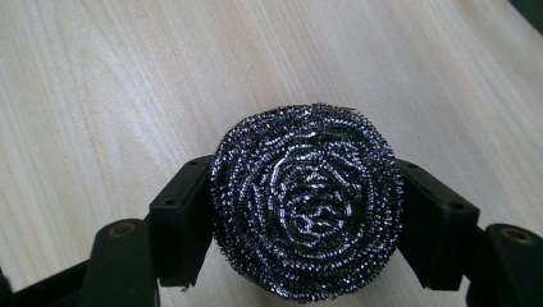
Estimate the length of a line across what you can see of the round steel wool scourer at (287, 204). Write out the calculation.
Actual size ≈ 4.6 cm
Endpoints: (215, 210), (401, 195)
Size in pixels = √((401 - 215)² + (210 - 195)²) = 187 px
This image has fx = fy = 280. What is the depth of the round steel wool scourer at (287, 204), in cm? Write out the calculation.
Depth = focal length × actual size / size in pixels = 280 × 4.6 / 187 = 6.9 cm
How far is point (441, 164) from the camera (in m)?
0.11
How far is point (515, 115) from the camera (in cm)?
11.2
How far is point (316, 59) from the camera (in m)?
0.12
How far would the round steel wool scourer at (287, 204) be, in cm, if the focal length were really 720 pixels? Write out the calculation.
Depth = focal length × actual size / size in pixels = 720 × 4.6 / 187 = 17.7 cm
